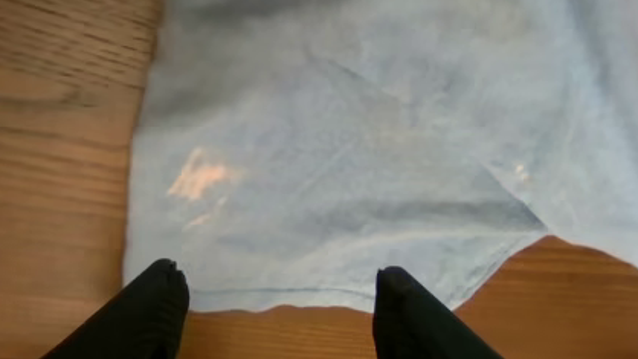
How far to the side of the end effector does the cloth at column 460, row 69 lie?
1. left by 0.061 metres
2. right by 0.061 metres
2
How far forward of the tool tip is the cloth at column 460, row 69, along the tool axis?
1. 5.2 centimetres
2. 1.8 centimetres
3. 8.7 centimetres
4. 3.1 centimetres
3
